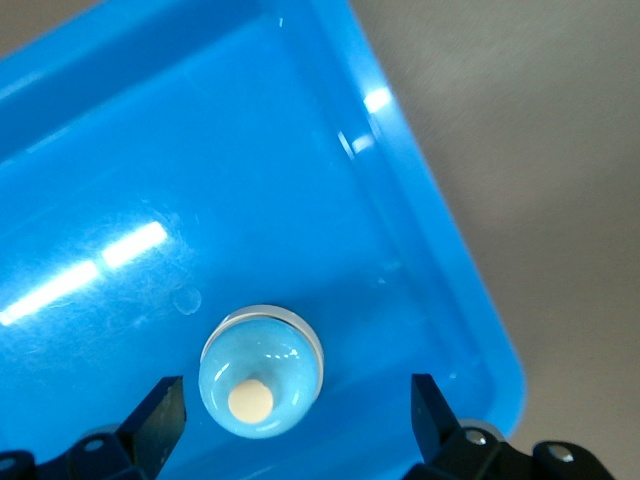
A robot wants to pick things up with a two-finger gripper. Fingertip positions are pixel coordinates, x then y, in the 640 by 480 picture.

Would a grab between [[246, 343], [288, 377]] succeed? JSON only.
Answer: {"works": false, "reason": "too_narrow"}

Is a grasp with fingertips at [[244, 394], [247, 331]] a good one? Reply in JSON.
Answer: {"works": false, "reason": "too_narrow"}

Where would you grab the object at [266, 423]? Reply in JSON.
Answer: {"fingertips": [[183, 337], [340, 384]]}

